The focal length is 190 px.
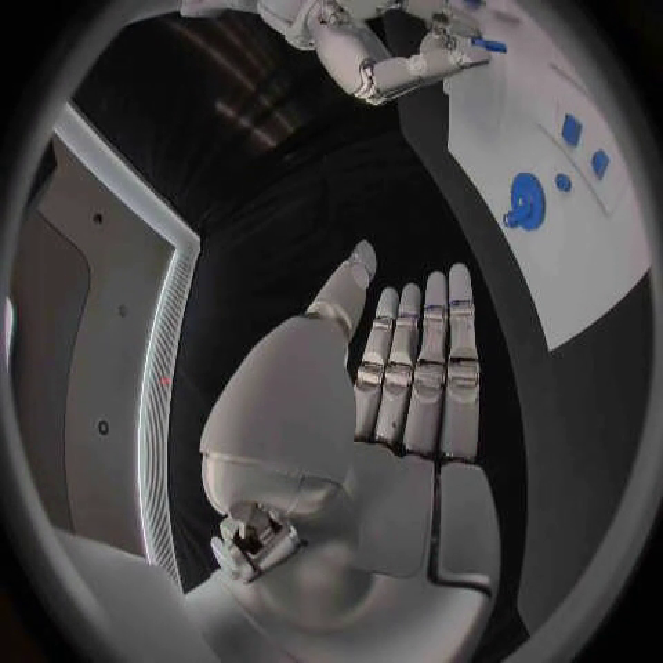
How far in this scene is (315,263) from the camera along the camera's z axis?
904mm

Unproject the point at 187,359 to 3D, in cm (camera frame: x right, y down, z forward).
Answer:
(-105.9, 16.2, 110.5)

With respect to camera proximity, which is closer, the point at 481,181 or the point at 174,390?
the point at 481,181

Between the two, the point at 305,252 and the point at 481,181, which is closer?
the point at 481,181

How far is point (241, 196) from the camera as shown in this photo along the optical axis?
132.5 cm

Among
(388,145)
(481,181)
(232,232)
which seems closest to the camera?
(481,181)

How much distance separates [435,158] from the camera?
0.313 meters

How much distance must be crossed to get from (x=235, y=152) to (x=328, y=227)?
3.019 ft

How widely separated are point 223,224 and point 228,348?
3.177 ft

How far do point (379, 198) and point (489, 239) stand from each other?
723 millimetres

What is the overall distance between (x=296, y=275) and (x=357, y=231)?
350mm

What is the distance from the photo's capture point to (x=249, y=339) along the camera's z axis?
955 mm

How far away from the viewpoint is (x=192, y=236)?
129.9cm

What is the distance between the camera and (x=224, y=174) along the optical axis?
44.21 inches

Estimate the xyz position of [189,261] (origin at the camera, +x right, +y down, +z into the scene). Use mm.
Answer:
(-1229, -478, 1283)

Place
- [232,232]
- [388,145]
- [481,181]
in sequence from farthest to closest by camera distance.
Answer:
1. [232,232]
2. [388,145]
3. [481,181]

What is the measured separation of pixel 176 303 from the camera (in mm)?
1157

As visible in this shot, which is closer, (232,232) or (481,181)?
(481,181)

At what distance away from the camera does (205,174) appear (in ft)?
3.483

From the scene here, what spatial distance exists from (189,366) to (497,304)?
156.4 centimetres

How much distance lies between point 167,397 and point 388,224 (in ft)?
5.421

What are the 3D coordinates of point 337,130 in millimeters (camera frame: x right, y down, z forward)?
(25, -1142, 1041)

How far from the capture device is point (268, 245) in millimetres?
1071
